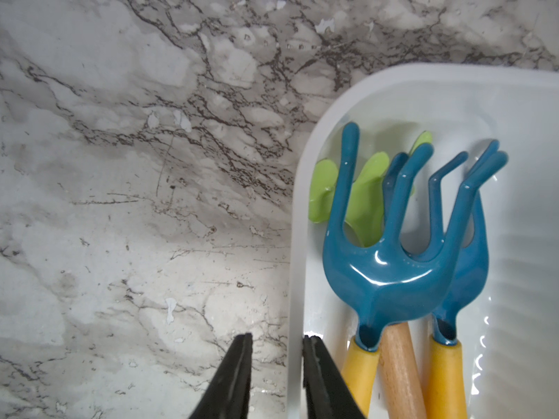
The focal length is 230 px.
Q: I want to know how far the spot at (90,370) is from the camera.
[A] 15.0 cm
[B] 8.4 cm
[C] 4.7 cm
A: A
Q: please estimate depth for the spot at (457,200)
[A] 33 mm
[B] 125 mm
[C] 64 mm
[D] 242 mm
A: B
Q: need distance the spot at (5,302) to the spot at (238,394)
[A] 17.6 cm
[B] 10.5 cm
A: A
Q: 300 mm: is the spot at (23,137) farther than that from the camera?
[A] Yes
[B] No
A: B
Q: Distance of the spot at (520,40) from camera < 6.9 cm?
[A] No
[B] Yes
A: A
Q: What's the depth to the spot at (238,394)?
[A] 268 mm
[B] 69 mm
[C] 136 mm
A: B
